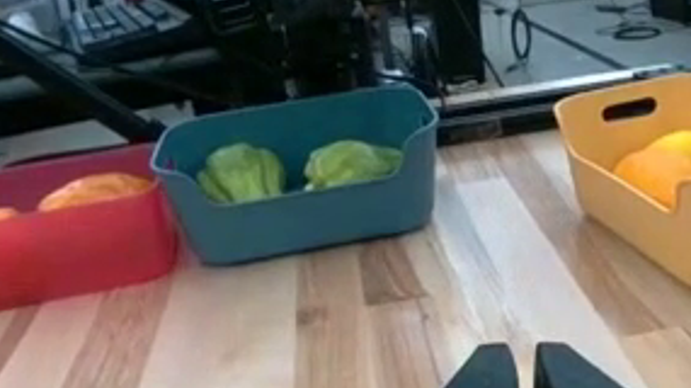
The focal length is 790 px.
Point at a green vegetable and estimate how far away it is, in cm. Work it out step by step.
Location: (241, 178)
Endpoints: (200, 173), (284, 173)
Apparent size = 284 - 200 = 84 px
Physical size: about 6.3 cm
Depth = focal length * physical size / apparent size = 790 * 6.3 / 84 = 59.2 cm
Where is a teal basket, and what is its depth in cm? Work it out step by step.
Location: (306, 219)
Endpoints: (171, 198), (434, 151)
Apparent size = sqrt((434 - 171)^2 + (198 - 151)^2) = 267 px
Physical size: about 18.2 cm
Depth = focal length * physical size / apparent size = 790 * 18.2 / 267 = 53.9 cm
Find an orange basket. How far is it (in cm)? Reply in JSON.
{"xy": [614, 120], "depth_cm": 58.8}
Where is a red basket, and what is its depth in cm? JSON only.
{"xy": [32, 258], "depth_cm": 53.1}
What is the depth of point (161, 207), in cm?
54.7
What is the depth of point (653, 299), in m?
0.464
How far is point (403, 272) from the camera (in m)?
0.529
